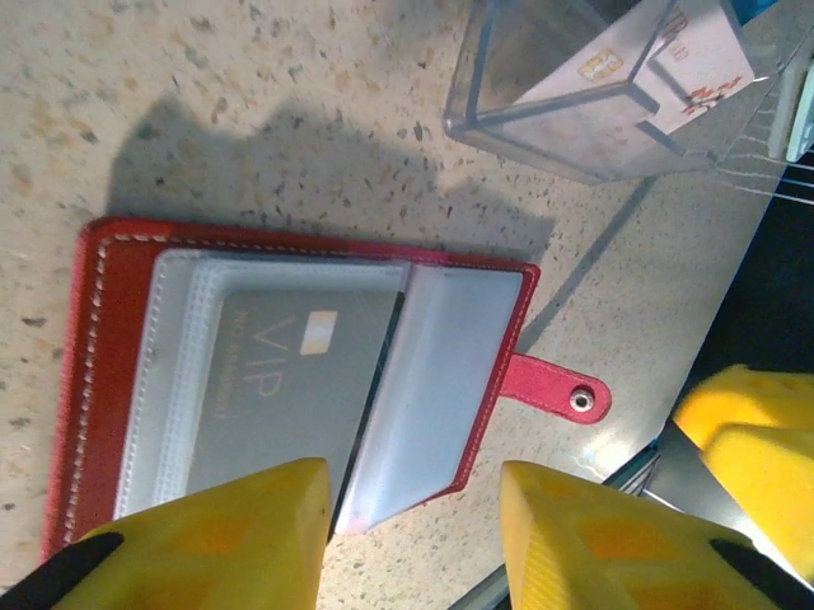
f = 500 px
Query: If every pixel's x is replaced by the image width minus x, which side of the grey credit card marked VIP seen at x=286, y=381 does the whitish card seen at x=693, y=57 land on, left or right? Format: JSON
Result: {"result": "left"}
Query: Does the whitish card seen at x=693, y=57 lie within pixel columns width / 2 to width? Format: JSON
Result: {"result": "yes"}
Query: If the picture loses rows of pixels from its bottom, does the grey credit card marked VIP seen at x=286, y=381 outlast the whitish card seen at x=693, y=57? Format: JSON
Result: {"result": "no"}
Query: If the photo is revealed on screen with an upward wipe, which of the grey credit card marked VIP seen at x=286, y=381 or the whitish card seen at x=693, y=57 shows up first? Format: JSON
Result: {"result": "the grey credit card marked VIP"}
